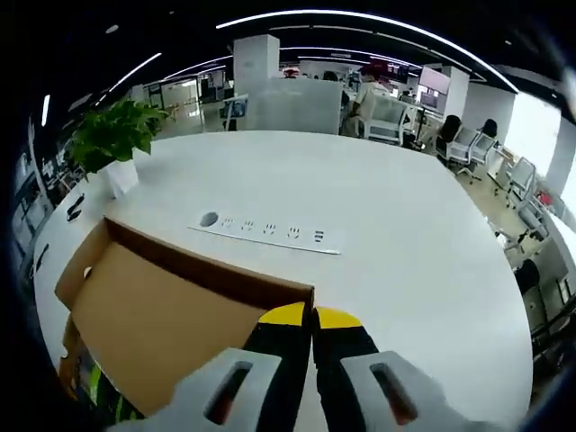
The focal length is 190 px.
**Question:** Which is farther out, the surface at <326, 329> or the power strip panel at <265, 232>? Answer in a sentence.
**Answer:** Comparing the surface at <326, 329> with the power strip panel at <265, 232>, the object at greater depth is the power strip panel at <265, 232>.

**Question:** Which is farther out, the surface at <208, 298> or the surface at <411, 99>? Answer in a sentence.
**Answer:** Comparing the surface at <208, 298> with the surface at <411, 99>, the object at greater depth is the surface at <411, 99>.

**Question:** Which is farther out, the surface at <383, 197> or the surface at <420, 159>? Answer in a sentence.
**Answer:** Comparing the surface at <383, 197> with the surface at <420, 159>, the object at greater depth is the surface at <420, 159>.

**Question:** How far back from the lens is the surface at <195, 97>? Answer in a sentence.
**Answer:** Measured from the camera, the surface at <195, 97> is 3755 mm away.

**Question:** Guess how far the surface at <225, 84> is from the lens. Answer in a sentence.
**Answer:** The scene depth at the surface at <225, 84> is 3887 mm.

**Question:** What is the true 3D distance from the surface at <195, 97> to the power strip panel at <265, 232>? Answer in a sentence.
**Answer:** The distance separating the surface at <195, 97> and the power strip panel at <265, 232> is roughly 5631 mm.

